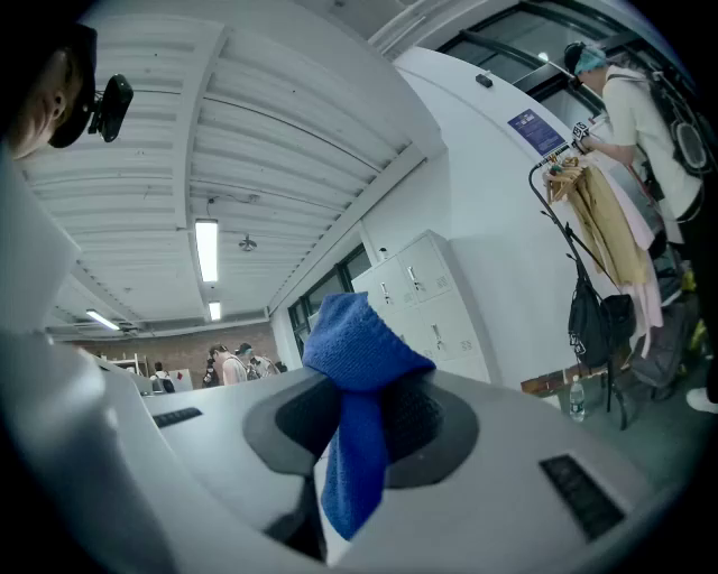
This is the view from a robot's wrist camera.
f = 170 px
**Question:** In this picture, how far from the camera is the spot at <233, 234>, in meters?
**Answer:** 1.859 m

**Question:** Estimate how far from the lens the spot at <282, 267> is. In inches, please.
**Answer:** 123.0 in

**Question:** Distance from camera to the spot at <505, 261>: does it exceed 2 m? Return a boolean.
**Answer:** false

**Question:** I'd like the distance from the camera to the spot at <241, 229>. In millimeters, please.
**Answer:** 1842 mm

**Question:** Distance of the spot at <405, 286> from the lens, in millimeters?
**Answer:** 1282 mm

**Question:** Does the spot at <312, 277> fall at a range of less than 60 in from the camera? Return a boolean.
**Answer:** false

